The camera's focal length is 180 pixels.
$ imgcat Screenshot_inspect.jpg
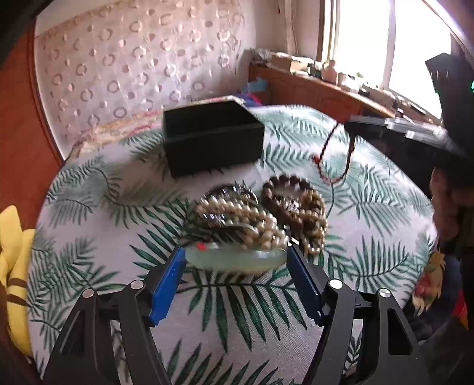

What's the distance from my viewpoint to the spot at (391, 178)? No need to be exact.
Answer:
~25 cm
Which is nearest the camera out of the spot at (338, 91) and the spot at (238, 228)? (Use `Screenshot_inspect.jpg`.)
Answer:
the spot at (238, 228)
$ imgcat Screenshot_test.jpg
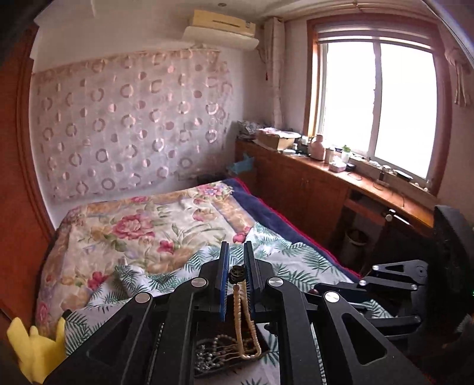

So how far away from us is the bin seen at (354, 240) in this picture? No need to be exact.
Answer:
~136 cm
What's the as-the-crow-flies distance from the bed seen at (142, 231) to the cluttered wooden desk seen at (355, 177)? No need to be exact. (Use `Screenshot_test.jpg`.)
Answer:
~155 cm
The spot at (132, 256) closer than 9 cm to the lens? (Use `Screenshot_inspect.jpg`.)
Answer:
no
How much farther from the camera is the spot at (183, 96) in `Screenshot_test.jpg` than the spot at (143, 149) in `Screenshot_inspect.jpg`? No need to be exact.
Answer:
136 cm
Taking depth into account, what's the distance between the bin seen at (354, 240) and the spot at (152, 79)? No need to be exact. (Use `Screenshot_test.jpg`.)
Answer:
~246 cm
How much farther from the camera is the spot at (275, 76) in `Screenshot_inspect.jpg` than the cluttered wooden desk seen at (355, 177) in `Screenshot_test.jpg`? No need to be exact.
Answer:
32 cm
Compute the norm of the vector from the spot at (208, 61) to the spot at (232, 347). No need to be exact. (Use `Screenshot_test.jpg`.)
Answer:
~226 cm
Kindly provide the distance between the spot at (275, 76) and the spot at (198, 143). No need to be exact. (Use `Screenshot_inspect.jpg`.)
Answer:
~186 cm
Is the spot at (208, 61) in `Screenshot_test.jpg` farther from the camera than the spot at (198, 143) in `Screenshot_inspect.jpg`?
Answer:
yes
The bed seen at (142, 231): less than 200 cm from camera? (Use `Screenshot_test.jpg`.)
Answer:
yes
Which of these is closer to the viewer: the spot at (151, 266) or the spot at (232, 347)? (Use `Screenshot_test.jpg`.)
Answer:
the spot at (232, 347)
